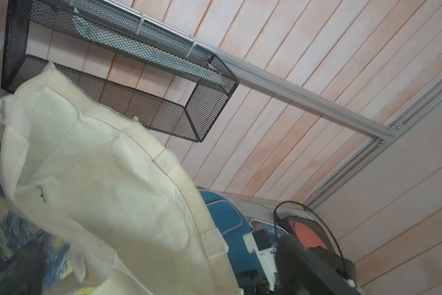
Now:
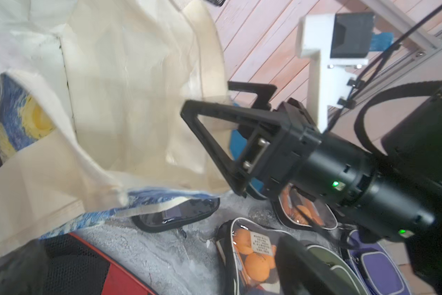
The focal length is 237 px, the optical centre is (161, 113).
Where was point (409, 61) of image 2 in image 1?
[374, 147]
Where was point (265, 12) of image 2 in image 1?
[241, 122]
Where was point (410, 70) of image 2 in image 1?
[378, 155]
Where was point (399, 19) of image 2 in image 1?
[352, 119]
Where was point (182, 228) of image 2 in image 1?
out of view
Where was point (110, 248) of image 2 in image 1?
out of view
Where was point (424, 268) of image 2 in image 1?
moved
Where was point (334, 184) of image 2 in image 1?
out of view
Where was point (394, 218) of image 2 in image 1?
out of view
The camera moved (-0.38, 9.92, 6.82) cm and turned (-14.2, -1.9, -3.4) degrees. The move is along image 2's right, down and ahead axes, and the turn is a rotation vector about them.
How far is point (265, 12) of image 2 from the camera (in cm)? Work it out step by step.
Same point in image 1: (241, 122)
Lens distortion: small, but non-square pixels can throw off triangulation
Estimated depth: about 55.4 cm
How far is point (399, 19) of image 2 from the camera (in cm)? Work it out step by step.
Same point in image 1: (352, 119)
Lens distortion: small, but non-square pixels can throw off triangulation
Estimated depth: about 56.9 cm
